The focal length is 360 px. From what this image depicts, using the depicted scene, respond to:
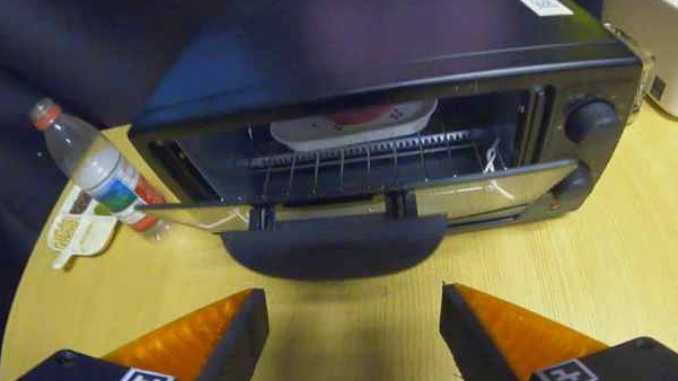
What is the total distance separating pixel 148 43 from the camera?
567 mm

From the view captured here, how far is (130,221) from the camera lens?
1.044 ft

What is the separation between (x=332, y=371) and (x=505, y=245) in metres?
0.173

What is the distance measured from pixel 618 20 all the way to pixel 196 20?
688 mm

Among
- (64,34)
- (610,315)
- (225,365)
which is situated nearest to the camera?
(225,365)

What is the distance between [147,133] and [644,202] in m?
0.398

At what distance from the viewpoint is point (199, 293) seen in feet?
1.002

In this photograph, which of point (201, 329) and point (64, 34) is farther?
point (64, 34)

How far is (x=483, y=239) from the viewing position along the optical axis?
0.887 ft

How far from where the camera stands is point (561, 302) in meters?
0.223

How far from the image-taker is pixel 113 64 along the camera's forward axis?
0.595 meters

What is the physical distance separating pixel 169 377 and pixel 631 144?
412 mm

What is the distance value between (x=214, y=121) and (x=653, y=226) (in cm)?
35.6

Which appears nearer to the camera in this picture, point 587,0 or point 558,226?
point 558,226

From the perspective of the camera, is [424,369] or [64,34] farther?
[64,34]

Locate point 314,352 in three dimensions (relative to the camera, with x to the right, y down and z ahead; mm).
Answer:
(-20, 145, 255)

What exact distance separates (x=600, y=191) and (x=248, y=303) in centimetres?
30.1

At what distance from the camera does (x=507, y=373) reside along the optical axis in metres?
0.082

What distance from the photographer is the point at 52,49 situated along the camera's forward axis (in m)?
0.527

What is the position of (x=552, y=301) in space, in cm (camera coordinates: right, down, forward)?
(15.5, 10.3, 22.6)

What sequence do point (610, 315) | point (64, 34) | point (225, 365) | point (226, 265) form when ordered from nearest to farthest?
point (225, 365) → point (610, 315) → point (226, 265) → point (64, 34)

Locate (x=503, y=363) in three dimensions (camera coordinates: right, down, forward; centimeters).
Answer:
(4.7, 6.1, 8.8)

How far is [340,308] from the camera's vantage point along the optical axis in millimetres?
269
